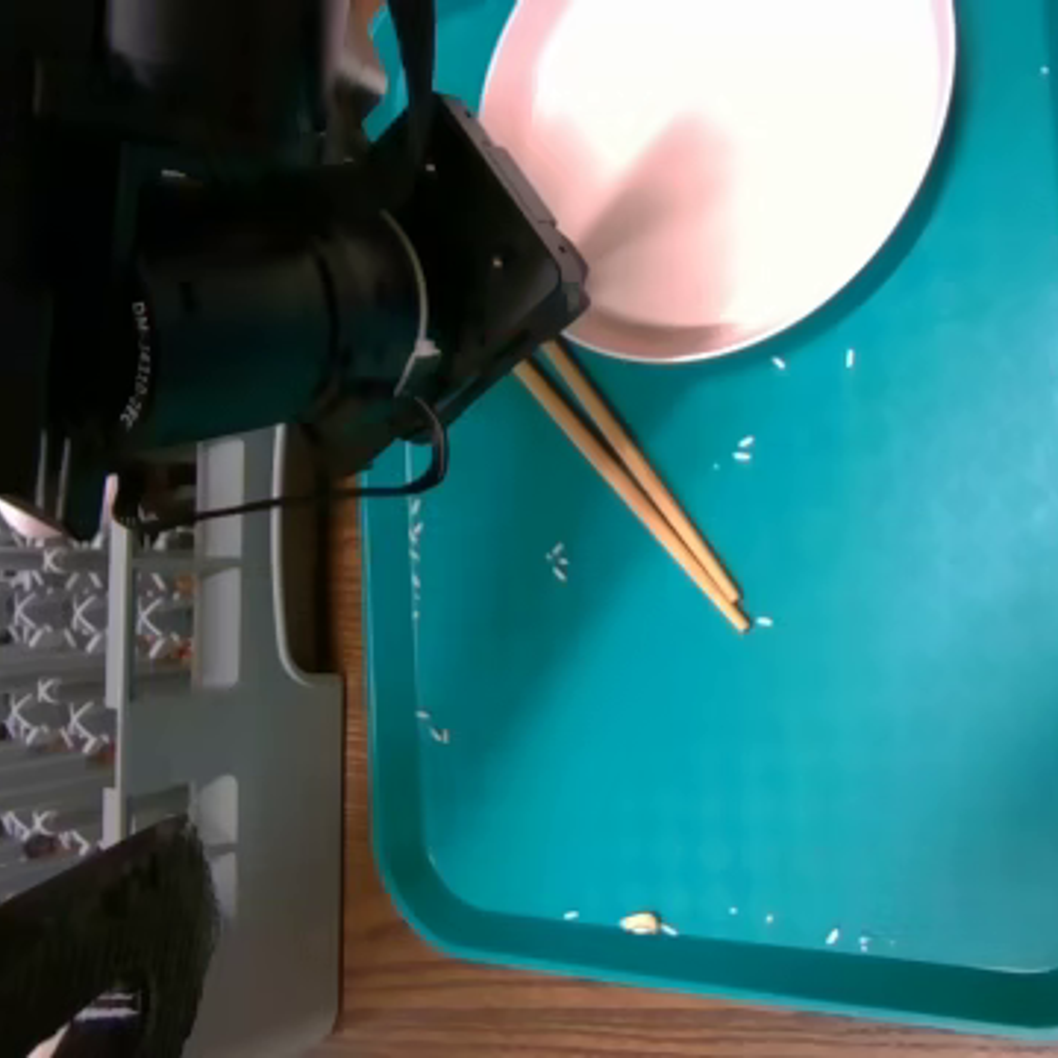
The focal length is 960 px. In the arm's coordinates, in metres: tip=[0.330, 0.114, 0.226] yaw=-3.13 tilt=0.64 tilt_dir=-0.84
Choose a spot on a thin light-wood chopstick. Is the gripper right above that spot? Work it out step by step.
Thin light-wood chopstick: at (577, 380)
Where the gripper would land: (989, 664)
Gap right in the picture ≈ -0.153 m
Gap up in the picture ≈ 0.102 m
Picture right, in the arm's axes = (cos(yaw), sin(yaw)) = (cos(-3.13), sin(-3.13)) = (-1.000, -0.012)
Picture up, in the arm's axes = (-sin(yaw), cos(yaw)) = (0.012, -1.000)
Move = gap right * picture right + gap up * picture up = -0.153 * (-1.000, -0.012) + 0.102 * (0.012, -1.000) = (0.154, -0.100) m
New position = tip + move = (0.330, 0.114) + (0.154, -0.100) = (0.484, 0.014) m
Length of the move = sqrt(0.154^2 + (-0.100)^2) = 0.184 m
Lined up (within 0.02 m)? 0.184 >= 0.02, so no
